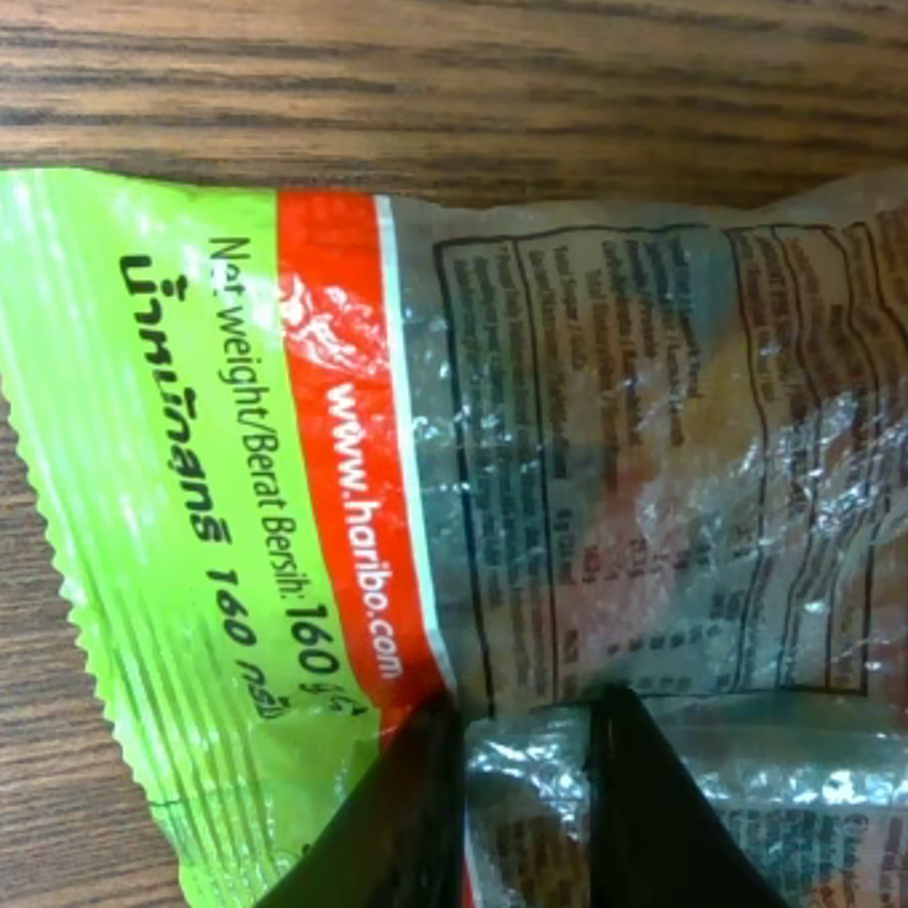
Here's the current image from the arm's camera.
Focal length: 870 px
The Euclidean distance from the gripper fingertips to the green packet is 47mm.
